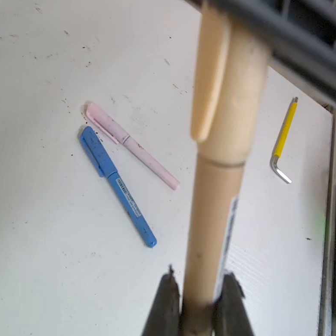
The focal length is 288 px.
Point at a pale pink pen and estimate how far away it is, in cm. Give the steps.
Pixel: (132, 146)
Edges: (84, 106), (177, 189)
Size in pixels = √((177 - 84)² + (189 - 106)²) = 125 px
Actual size ≈ 14.0 cm
Depth = focal length · actual size / size in pixels = 288 · 14.0 / 125 = 32.3 cm
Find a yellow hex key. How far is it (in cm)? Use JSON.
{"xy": [283, 137], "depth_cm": 46.4}
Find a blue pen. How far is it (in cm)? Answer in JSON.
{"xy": [117, 185], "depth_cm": 29.7}
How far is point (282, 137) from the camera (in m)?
0.463
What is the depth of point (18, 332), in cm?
21.5
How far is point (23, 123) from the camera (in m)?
0.296
